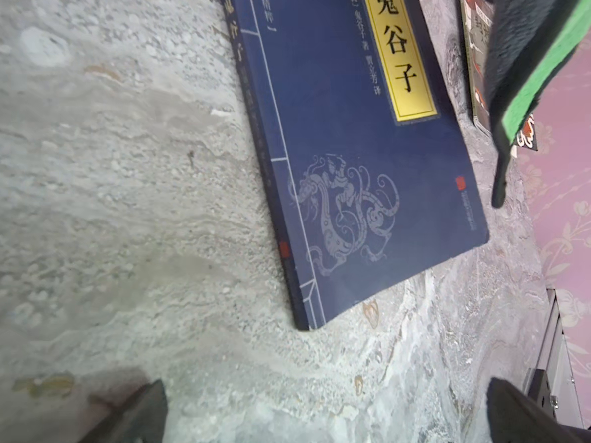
### Along the approach direction, how far is the dark blue book near (357, 137) past the fingertips? Reply in plain English.
The along-axis distance from the fingertips to the dark blue book near (357, 137) works out to 10.8 centimeters.

### Figure out if the end effector must move up or down in its own image frame to point at the dark blue book near (357, 137). Reply in plain English.
In image space, the end effector points at the dark blue book near (357, 137) after moving up.

### Test item: indicate whether the dark blue book near (357, 137) is located left or right of the gripper. Reply in plain English.
For alignment with the dark blue book near (357, 137), the direction of travel is right.

